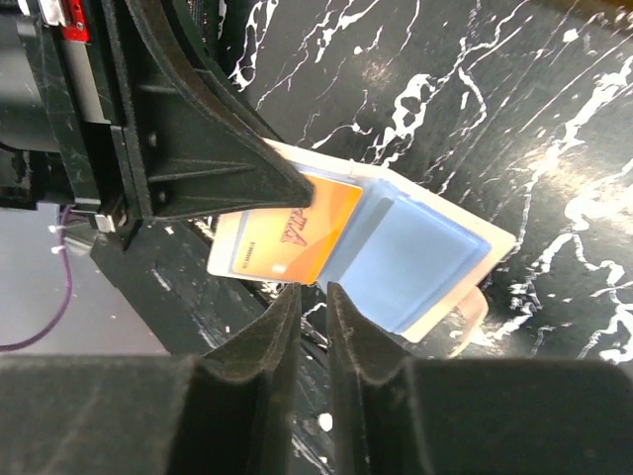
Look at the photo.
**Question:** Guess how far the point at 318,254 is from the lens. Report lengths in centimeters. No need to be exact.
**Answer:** roughly 24 cm

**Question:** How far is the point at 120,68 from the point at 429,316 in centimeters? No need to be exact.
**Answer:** roughly 18 cm

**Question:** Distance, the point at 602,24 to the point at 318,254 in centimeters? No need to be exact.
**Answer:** roughly 21 cm

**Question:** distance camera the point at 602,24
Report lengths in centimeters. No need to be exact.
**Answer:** roughly 22 cm

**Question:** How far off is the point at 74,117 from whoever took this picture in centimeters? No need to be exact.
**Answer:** roughly 14 cm

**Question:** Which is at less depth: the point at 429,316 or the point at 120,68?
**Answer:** the point at 120,68

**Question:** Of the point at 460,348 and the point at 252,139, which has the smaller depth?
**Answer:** the point at 252,139

